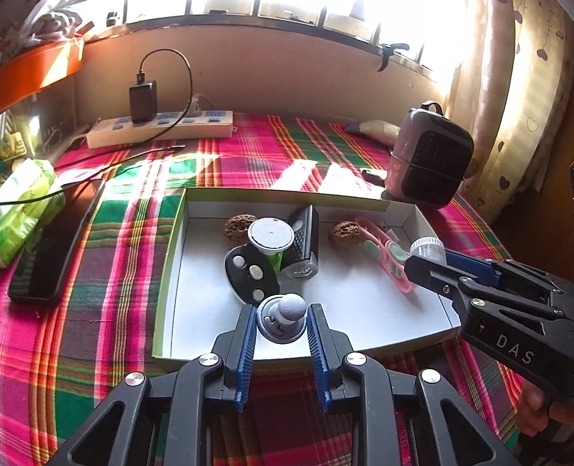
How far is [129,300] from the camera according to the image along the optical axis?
15.1 cm

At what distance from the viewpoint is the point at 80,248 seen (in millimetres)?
171

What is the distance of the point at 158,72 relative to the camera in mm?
380

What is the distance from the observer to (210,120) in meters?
0.35

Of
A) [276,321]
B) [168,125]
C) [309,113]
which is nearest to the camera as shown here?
[276,321]

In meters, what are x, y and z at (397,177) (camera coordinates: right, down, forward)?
(0.145, -0.074, 0.296)

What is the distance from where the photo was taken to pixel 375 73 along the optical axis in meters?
0.47

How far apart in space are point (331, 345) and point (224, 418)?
9.0cm

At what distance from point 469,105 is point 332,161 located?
15.52 inches

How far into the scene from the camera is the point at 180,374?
65 mm

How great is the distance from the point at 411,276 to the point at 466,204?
1.234ft

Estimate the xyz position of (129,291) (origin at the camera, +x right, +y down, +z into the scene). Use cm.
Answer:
(-11.9, 4.2, 15.7)

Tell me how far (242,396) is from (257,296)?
98mm

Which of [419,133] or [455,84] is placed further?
[455,84]

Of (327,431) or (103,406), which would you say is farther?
(327,431)

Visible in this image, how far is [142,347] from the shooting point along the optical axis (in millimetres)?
130

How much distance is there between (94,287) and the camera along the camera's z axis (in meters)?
0.15

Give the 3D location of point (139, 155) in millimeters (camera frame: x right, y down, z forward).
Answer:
(-208, -114, 297)

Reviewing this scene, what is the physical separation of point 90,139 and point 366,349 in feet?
1.52

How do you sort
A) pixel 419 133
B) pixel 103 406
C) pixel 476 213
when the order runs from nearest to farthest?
pixel 103 406, pixel 419 133, pixel 476 213

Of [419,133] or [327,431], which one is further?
[419,133]

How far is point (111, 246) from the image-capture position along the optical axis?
181 mm

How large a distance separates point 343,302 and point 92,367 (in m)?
0.20
